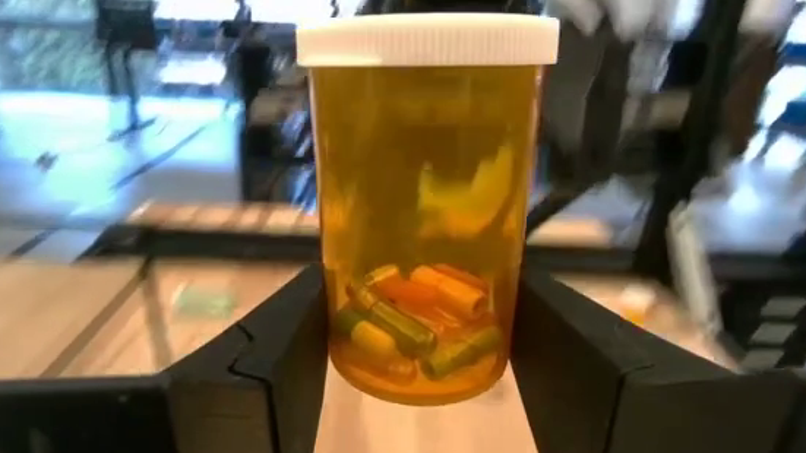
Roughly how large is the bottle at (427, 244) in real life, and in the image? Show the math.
Real size ≈ 7.0 cm
Endpoints: (427, 13), (427, 405)
Size in the image = 405 - 13 = 392 px
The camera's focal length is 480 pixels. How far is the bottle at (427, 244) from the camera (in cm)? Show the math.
Depth = focal length · real size / size in the image = 480 · 7.0 / 392 = 8.6 cm
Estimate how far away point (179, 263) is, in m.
0.64
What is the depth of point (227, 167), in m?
3.37
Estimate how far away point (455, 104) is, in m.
0.07
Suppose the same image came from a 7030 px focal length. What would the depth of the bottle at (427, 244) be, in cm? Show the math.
Depth = focal length · real size / size in the image = 7030 · 7.0 / 392 = 125.5 cm
